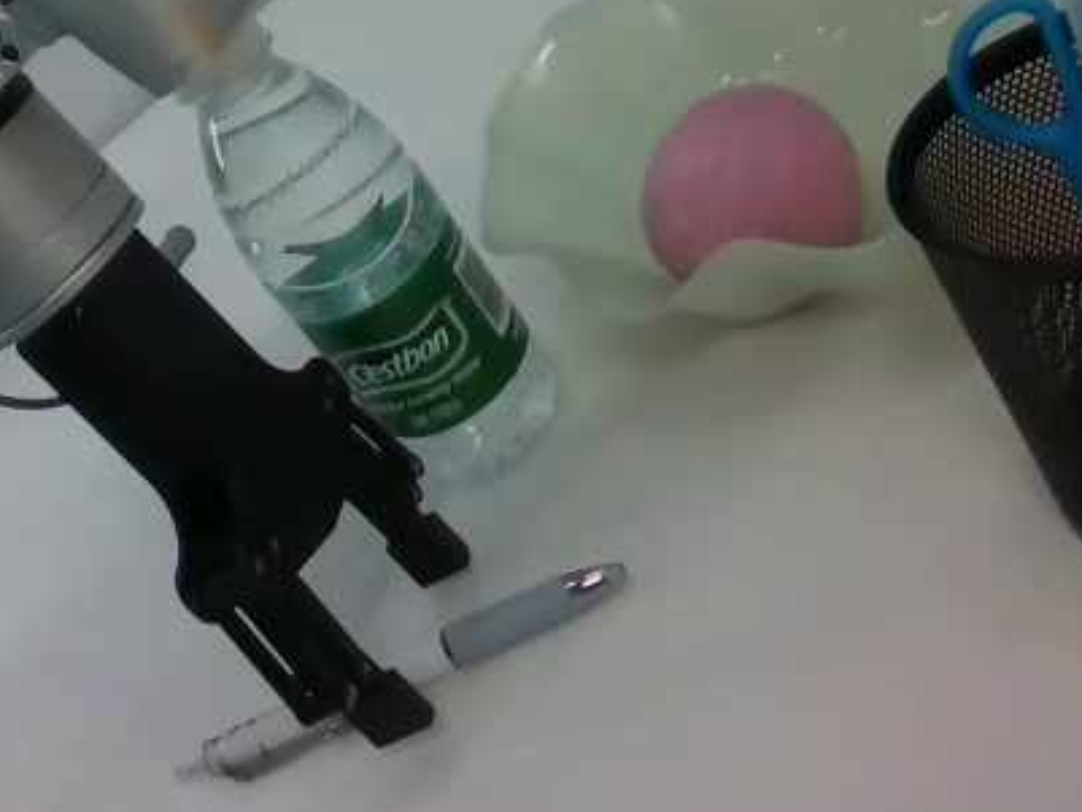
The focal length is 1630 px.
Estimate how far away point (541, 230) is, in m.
0.53
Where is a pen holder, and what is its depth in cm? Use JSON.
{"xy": [1064, 314], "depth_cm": 32.7}
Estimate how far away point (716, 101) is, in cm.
50.5
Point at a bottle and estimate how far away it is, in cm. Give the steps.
Position in the image: (338, 225)
Edge pixels: (294, 317), (437, 202)
Apparent size = sqrt((437 - 294)**2 + (317 - 202)**2) = 184 px
True size ~ 5.6 cm
Distance = focal length * true size / apparent size = 1630 * 5.6 / 184 = 49.6 cm
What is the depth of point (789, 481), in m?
0.45
